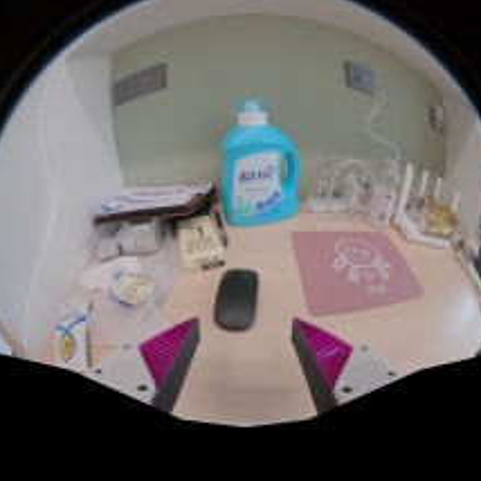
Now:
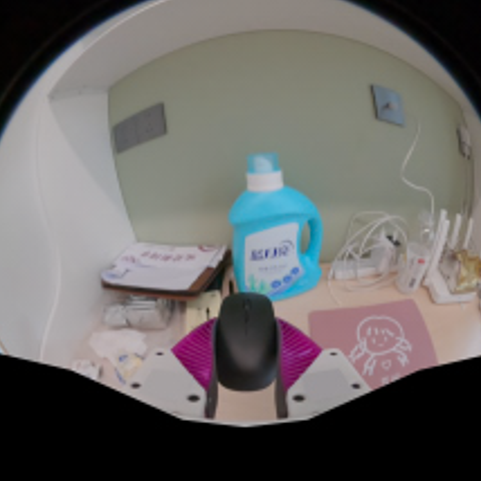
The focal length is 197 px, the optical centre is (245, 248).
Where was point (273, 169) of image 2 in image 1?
[259, 111]
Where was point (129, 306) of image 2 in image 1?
[122, 234]
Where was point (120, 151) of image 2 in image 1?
[118, 104]
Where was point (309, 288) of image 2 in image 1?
[288, 215]
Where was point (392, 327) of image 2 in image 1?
[368, 248]
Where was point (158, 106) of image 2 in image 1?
[160, 66]
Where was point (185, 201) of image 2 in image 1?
[177, 143]
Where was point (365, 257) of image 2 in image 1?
[337, 196]
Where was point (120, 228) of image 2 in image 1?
[112, 172]
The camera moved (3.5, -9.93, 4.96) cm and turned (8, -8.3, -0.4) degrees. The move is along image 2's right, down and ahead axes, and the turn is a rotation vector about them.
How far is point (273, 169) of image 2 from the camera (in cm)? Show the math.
In image 1: (259, 111)
Lens distortion: too large to triangulate
Depth ≈ 29.2 cm
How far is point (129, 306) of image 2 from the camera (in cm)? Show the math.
In image 1: (122, 234)
Lens distortion: too large to triangulate
Depth ≈ 33.7 cm
